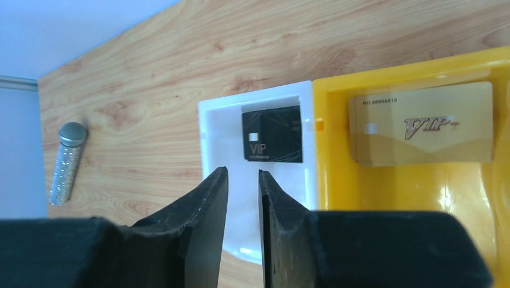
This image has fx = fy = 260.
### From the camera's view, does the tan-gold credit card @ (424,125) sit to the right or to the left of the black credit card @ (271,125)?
right

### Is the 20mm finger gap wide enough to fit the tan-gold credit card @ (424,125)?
no

